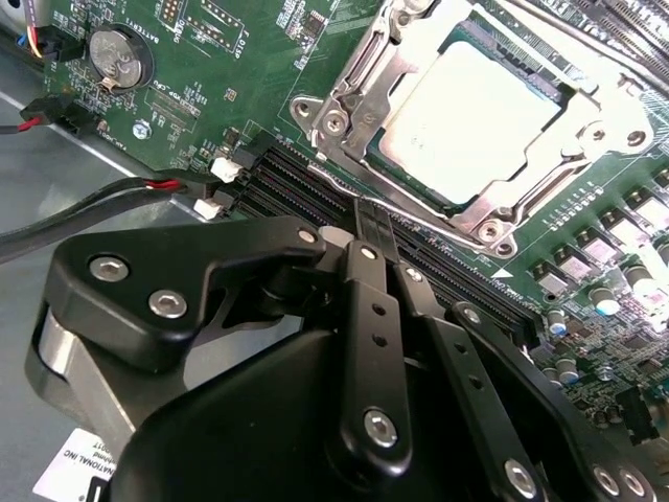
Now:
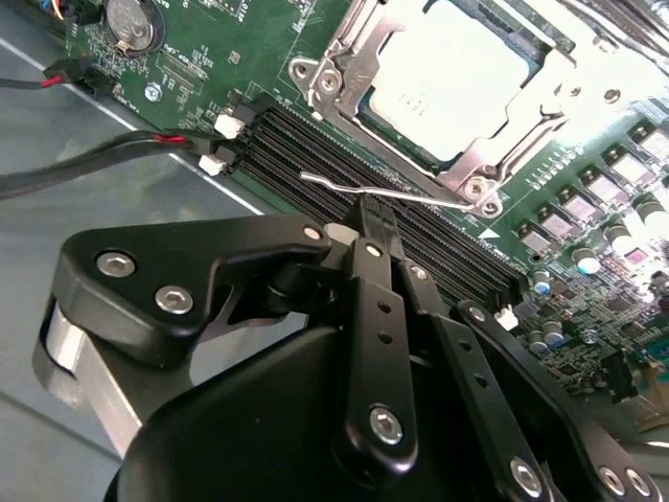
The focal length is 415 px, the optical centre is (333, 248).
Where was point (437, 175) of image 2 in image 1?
[450, 217]
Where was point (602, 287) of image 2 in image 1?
[619, 325]
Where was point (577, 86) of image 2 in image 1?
[600, 128]
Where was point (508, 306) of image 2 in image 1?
[523, 348]
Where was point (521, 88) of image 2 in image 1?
[541, 131]
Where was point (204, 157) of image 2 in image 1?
[199, 201]
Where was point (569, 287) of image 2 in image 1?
[584, 325]
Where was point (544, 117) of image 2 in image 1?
[564, 159]
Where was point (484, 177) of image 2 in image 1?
[500, 219]
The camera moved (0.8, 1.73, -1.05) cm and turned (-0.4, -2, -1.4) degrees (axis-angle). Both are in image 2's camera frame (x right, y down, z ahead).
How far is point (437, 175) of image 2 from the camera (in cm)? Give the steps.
In image 1: (450, 217)
Lens distortion: small
Corrected for the turn = (450, 217) rotated by (0.4, 2, 1.4) degrees = (467, 217)
Disparity in y = 217 − 175 = 42 px
Pixels from centre = 217 − 248 = -31 px
Depth = (focal length × move down − pixels from centre × move ahead) ÷ disparity = (415 × 1.73 − (-31) × (-1.05)) ÷ 42 = (717.95 − 32.55) ÷ 42 = 685.4 ÷ 42 = 16.3 cm
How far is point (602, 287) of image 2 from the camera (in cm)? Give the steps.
In image 1: (619, 325)
Lens distortion: small
Corrected for the turn = (619, 325) rotated by (0.4, 2, 1.4) degrees = (638, 331)
Disparity in y = 331 − 287 = 44 px
Pixels from centre = 331 − 248 = 83 px
Depth = (focal length × move down − pixels from centre × move ahead) ÷ disparity = (415 × 1.73 − 83 × (-1.05)) ÷ 44 = (717.95 − (-87.15)) ÷ 44 = 805.1 ÷ 44 = 18.3 cm
